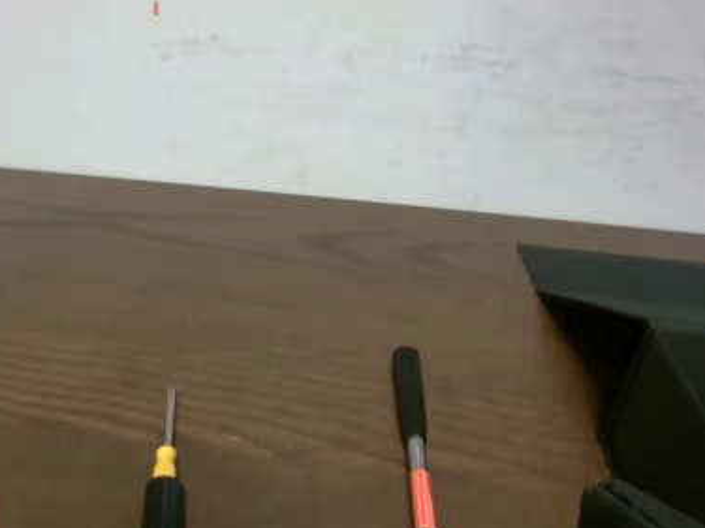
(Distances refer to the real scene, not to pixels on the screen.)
Distance between the spot at (531, 346) and the spot at (675, 102) please
Answer:
The distance is about 11.1 inches.
Distance between the spot at (243, 431) and the spot at (134, 378) please
Answer:
The distance is about 3.2 inches.
Distance between the spot at (598, 346) and the spot at (636, 59) please
Answer:
The distance is about 10.3 inches.
distance camera the spot at (531, 346)
Answer:
17.2 inches, roughly.
Given the spot at (243, 431) and the spot at (675, 102), return the one farther from the camera.
Answer:
The spot at (675, 102) is further away.
Checking: how far is the spot at (636, 59) from my camera right now?
Answer:
21.7 inches from the camera.
